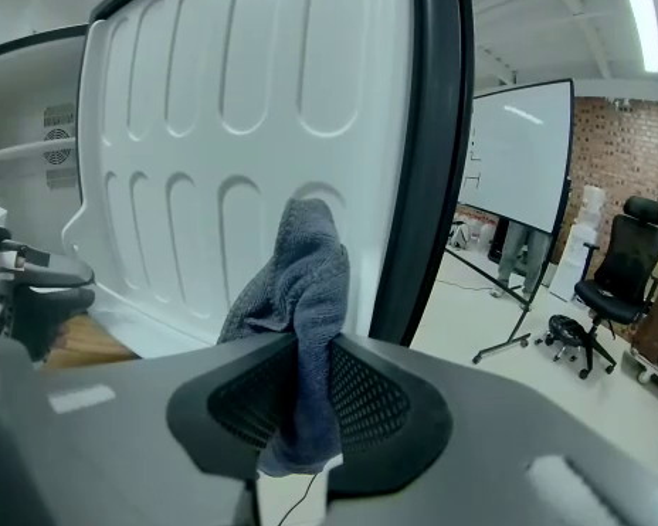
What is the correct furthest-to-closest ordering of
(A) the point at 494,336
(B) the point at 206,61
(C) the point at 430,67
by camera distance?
1. (A) the point at 494,336
2. (B) the point at 206,61
3. (C) the point at 430,67

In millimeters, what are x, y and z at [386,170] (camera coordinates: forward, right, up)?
(117, 35, 54)

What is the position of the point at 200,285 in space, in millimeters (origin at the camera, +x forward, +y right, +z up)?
(194, -126, -26)

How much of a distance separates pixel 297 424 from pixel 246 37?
248mm

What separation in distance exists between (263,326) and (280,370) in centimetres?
2.8

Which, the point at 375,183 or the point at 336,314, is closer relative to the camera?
the point at 336,314

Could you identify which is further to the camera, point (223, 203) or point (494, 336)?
point (494, 336)

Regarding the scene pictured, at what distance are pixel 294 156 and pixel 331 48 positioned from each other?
7.6cm

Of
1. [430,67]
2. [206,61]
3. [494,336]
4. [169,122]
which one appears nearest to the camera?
[430,67]

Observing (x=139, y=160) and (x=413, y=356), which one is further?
(x=139, y=160)

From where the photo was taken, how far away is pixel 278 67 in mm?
103

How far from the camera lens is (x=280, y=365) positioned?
9.0 centimetres

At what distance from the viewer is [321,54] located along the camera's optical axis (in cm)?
9.6

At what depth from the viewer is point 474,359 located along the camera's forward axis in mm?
1298

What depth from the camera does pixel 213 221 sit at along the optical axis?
160 mm

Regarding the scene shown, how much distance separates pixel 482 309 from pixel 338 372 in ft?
7.43

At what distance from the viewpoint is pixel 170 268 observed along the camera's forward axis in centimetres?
19.4

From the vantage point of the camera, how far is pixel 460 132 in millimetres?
93

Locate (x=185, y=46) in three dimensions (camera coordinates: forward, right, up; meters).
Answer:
(0.096, -0.116, 0.170)

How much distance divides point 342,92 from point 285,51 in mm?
50

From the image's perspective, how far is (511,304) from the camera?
1.85 metres

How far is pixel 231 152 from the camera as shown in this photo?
0.13m

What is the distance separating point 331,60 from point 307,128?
1.87 inches
